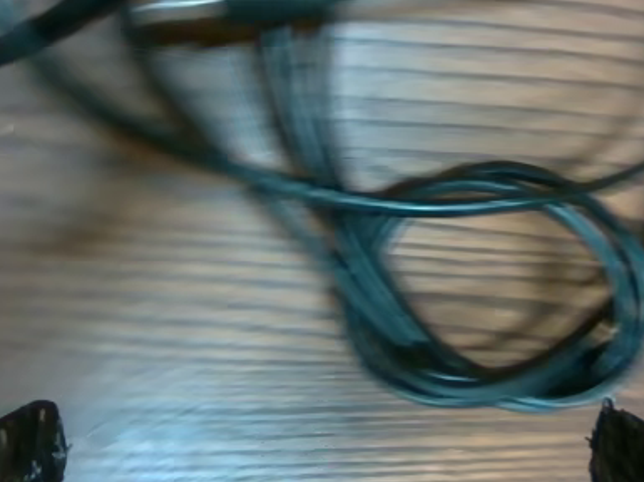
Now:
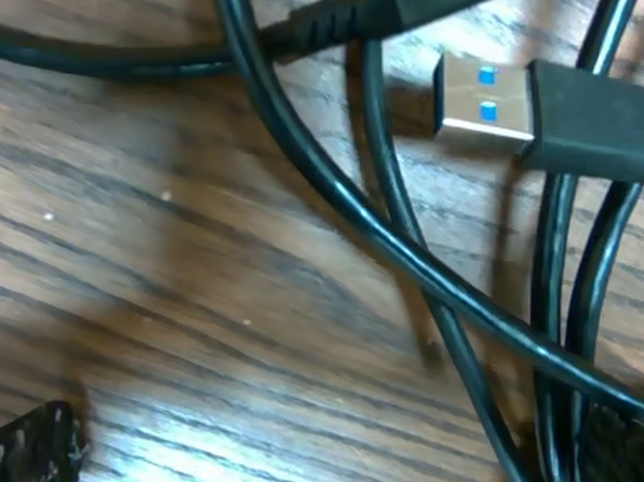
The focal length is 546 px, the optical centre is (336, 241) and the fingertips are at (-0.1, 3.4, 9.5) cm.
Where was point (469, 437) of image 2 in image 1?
[290, 253]
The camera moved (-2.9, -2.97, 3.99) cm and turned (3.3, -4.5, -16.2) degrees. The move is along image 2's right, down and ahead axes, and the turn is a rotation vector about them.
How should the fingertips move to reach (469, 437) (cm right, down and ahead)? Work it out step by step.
In image 1: (290, 253)
Lens distortion: small
With the camera's turn undone = (290, 253) rotated by (-3.3, 4.5, 16.2) degrees = (326, 277)
Disparity in y = 277 - 437 = -160 px
Pixels from centre = 277 - 241 = 36 px
Depth = (focal length × move down - pixels from centre × move ahead) / disparity = (546 × (-2.97) - 36 × 3.99) / (-160) = (-1621.62 - 143.64) / (-160) = -1765.26 / (-160) = 11.0 cm
Right of the camera = (x - centre x) × depth / focal length = (469 - 336) × 11.0 / 546 = 2.7 cm
Down from the camera = (y - centre y) × depth / focal length = (437 - 241) × 11.0 / 546 = 3.9 cm
From the fingertips = (right, down, depth) - fingertips = (2.7, 3.9, 11.0) - (-0.1, 3.4, 9.5) = (2.8, 0.5, 1.5) cm
Is that point where the fingertips would close? maybe
